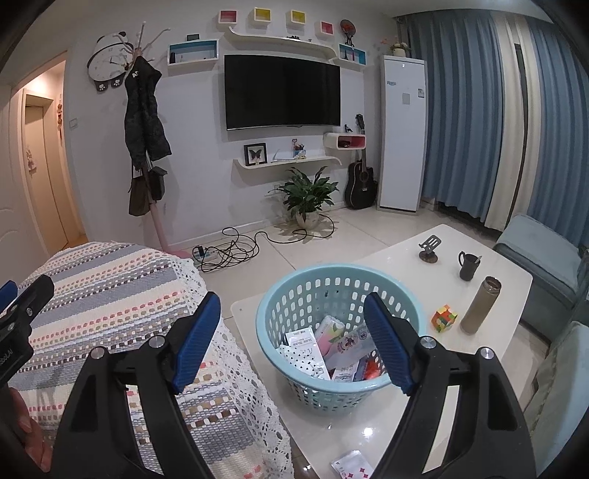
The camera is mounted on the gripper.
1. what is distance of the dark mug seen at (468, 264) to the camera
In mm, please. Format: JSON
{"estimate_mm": 674}
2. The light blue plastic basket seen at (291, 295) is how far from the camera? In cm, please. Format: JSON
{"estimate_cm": 41.5}
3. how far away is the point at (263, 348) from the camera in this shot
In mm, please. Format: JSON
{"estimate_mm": 272}
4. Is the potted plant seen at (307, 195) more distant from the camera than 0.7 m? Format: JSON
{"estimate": true}
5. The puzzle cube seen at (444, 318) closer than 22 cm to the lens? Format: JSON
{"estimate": false}
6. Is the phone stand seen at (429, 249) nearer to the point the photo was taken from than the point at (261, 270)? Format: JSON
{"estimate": true}
